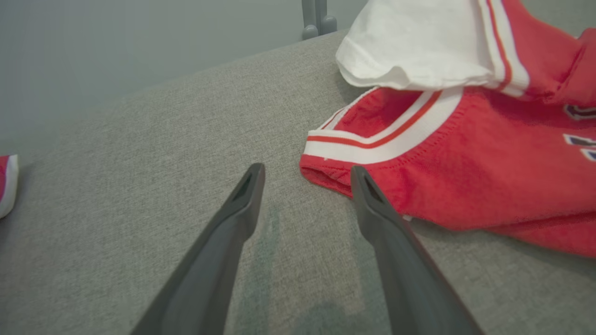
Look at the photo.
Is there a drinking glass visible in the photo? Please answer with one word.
No

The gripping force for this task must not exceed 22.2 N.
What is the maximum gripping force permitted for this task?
The maximum permitted gripping force is 22.2 N.

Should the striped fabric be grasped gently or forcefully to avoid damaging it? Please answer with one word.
Gently

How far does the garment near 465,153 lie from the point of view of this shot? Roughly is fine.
Its depth is about 0.09 meters.

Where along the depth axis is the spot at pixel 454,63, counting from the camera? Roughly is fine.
Close to 0.11 meters.

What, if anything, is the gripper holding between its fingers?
The gripper is not holding anything between its fingers.

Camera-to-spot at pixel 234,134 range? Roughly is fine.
About 0.16 meters.

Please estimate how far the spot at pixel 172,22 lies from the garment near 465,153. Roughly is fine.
They're about 0.51 meters apart.

